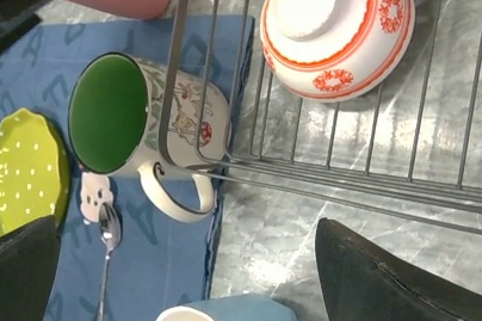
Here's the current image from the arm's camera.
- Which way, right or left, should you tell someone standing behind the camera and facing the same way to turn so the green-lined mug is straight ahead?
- Left
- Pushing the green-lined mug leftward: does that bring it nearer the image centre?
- No
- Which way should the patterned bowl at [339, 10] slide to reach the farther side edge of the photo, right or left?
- Left
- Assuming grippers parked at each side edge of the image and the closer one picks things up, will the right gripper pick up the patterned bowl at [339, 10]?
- Yes
